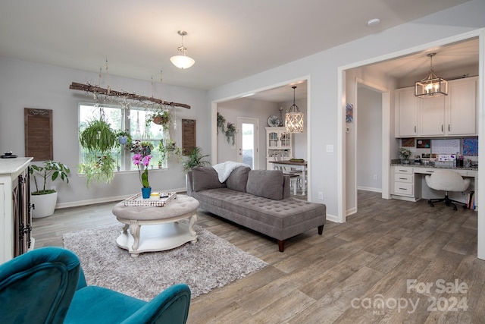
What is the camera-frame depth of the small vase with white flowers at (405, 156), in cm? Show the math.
Edges: (404, 148), (404, 163)
Real span parallel to the image plane: about 36.2 cm
Apparent span = 163 - 148 = 15 px
Focal length: about 240 px
Distance from the camera = focal length * real span / apparent span = 240 * 36.2 / 15 = 579.2 cm
